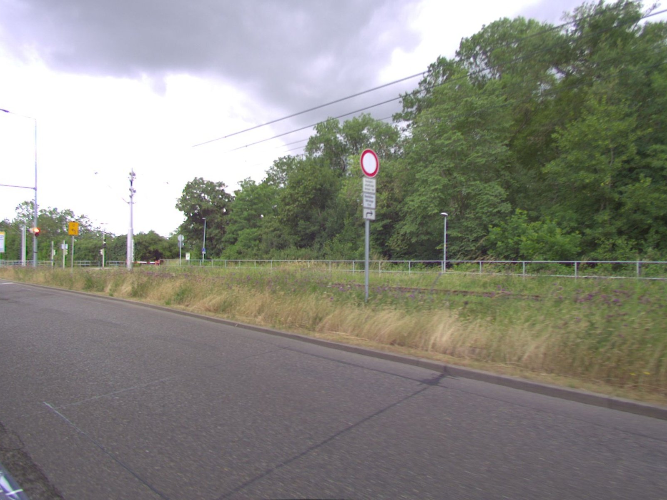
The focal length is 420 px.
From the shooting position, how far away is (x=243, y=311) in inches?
358

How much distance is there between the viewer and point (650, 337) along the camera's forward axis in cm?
473

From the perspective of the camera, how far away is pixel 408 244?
2948 centimetres

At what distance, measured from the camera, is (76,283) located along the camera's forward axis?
685 inches

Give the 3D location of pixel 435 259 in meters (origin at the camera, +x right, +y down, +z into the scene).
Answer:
(6.96, 0.62, 29.08)

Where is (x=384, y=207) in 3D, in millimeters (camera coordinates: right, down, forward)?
(4070, -3309, 33739)

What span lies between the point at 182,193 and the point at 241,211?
9.34 metres

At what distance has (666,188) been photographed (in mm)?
20490

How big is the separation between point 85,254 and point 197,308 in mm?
63096

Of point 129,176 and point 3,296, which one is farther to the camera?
point 129,176

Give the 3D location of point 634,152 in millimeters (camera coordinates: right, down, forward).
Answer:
(14432, -4554, 20869)

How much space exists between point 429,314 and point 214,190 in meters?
45.3

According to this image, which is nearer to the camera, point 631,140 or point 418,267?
point 631,140

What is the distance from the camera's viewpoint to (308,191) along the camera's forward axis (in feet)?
126

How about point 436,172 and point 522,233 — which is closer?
point 522,233

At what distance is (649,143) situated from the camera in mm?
23644

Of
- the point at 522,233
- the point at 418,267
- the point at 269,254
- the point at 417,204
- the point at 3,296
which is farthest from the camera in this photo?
the point at 269,254

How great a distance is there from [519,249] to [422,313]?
61.9 feet

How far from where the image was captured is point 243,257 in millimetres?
44400

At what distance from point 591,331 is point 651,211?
63.0 feet

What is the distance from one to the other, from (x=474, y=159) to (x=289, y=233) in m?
20.7

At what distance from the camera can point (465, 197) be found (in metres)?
28.7

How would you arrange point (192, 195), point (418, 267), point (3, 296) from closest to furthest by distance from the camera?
point (3, 296), point (418, 267), point (192, 195)
